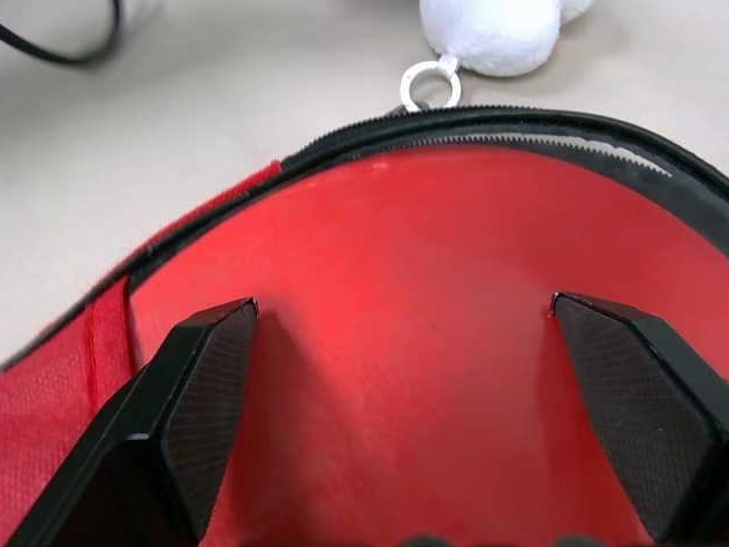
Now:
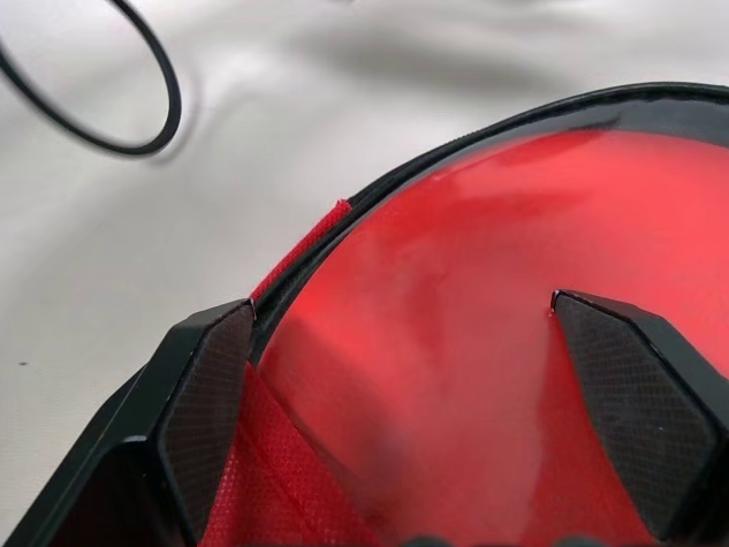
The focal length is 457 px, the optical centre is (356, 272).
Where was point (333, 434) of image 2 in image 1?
hidden
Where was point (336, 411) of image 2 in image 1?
hidden
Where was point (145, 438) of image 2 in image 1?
on the gripper
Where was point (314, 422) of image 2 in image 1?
hidden
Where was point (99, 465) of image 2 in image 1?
on the gripper
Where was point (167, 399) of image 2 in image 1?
on the gripper
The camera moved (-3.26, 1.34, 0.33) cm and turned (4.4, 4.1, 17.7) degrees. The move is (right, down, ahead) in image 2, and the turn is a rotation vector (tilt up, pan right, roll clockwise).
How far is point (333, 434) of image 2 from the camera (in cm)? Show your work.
Match in image 1: hidden, so can't triangulate
Depth by eye: about 9.9 cm
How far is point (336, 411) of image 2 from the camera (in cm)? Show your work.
Match in image 1: hidden, so can't triangulate
Depth by eye: about 10.1 cm
